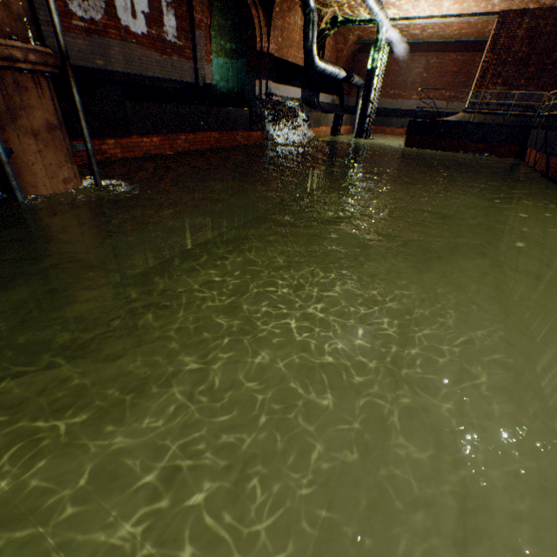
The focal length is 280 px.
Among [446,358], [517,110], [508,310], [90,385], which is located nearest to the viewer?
[90,385]

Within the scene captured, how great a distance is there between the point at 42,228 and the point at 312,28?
13328 millimetres

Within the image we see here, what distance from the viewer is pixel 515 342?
21.8 feet

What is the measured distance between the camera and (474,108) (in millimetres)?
14281

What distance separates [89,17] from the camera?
282 inches

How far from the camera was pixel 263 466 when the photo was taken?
4.95 metres

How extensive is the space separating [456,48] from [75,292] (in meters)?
28.2

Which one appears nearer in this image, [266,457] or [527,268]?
[266,457]

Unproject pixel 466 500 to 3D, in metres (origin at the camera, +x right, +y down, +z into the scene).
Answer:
(2.84, 3.37, 4.21)

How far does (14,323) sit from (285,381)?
5883 millimetres

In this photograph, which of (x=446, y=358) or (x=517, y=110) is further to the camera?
(x=517, y=110)

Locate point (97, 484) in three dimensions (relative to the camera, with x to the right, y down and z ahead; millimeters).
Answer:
(-2918, 3326, 4500)

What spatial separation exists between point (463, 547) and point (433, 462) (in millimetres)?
1161

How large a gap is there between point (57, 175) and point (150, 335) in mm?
4215

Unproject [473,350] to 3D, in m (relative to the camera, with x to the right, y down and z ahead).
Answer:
(4.88, 1.79, 6.96)

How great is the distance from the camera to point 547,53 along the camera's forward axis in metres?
12.4

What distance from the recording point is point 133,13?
8.01 m

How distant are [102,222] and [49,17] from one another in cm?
471

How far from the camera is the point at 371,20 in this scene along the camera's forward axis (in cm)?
1483

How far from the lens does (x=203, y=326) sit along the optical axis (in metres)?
7.65

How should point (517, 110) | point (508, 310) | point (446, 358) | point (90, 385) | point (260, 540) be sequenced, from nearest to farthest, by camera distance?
point (260, 540) → point (90, 385) → point (446, 358) → point (508, 310) → point (517, 110)

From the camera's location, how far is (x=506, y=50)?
1292cm

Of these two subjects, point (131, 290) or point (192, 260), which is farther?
point (192, 260)
